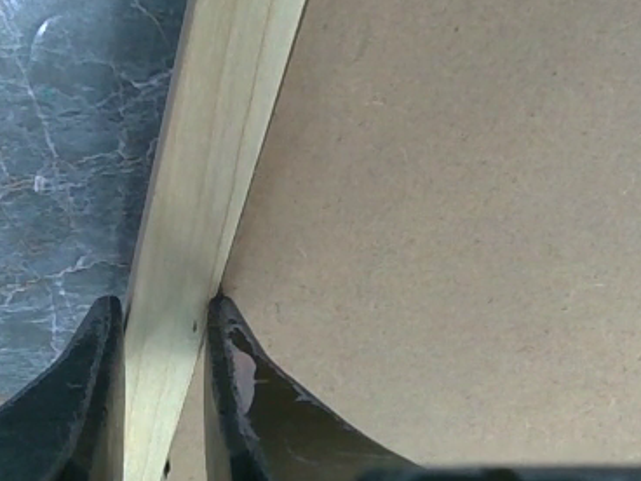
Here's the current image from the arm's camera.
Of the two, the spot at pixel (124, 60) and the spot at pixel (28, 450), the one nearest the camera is the spot at pixel (28, 450).
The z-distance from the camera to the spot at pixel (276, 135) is 0.129 metres.
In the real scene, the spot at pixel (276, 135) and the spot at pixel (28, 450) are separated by 0.072 metres, point to point.
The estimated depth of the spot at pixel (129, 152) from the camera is 0.133 metres.
